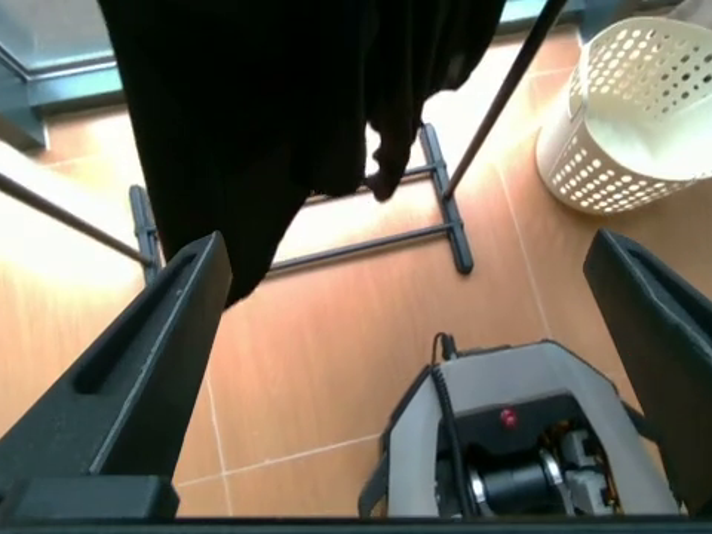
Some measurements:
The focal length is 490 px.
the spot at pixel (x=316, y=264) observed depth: 1.221 m
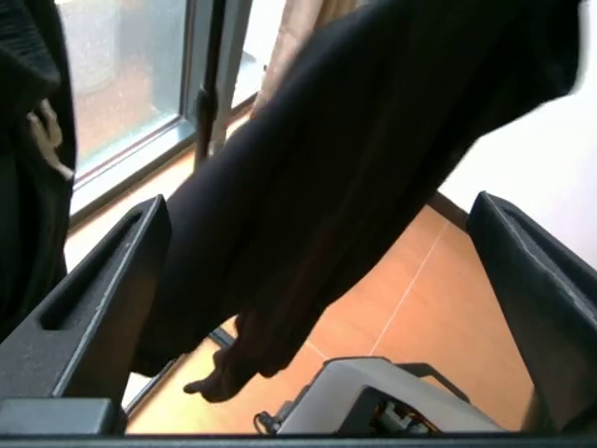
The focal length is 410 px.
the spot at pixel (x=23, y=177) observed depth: 0.211 m
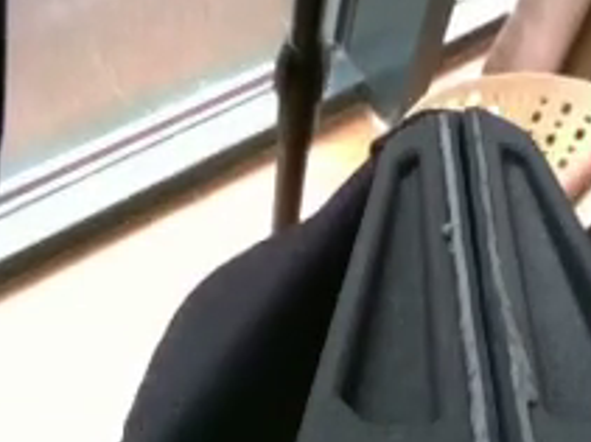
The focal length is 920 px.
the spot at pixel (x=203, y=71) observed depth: 1.458 m
